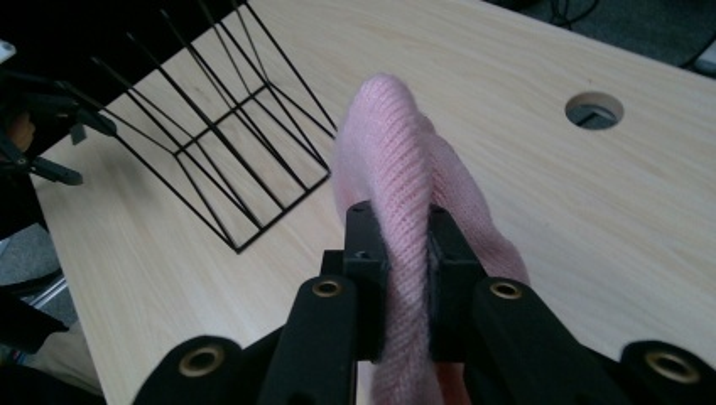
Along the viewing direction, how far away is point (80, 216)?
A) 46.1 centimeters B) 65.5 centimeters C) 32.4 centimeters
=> A
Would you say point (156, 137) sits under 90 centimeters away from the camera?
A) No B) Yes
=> B
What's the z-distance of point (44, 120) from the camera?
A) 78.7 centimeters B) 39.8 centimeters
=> B
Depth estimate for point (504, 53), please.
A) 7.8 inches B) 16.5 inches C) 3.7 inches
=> B
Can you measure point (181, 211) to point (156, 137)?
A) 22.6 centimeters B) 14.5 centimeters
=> B
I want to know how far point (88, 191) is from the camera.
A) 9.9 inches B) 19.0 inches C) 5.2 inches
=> B
